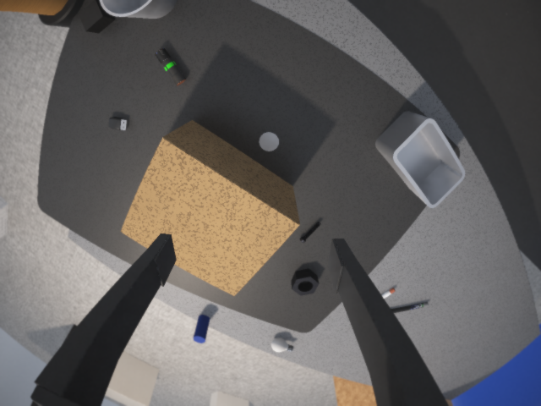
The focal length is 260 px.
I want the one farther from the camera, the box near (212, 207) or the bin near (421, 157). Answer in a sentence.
Checking the box near (212, 207) against the bin near (421, 157), the farther from the camera turns out to be the bin.

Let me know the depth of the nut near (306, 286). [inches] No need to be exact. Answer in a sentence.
The nut near (306, 286) appears at a camera distance of 17 inches.

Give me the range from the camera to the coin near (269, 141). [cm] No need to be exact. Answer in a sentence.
The distance from the camera to the coin near (269, 141) is 32 centimetres.

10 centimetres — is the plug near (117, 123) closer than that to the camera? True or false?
false

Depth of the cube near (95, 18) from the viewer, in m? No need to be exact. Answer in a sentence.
From the lens, the cube near (95, 18) is about 0.22 metres away.

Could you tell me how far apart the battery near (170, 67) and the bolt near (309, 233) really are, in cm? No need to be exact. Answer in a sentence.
In the real scene, the battery near (170, 67) and the bolt near (309, 233) are separated by 29 centimetres, point to point.

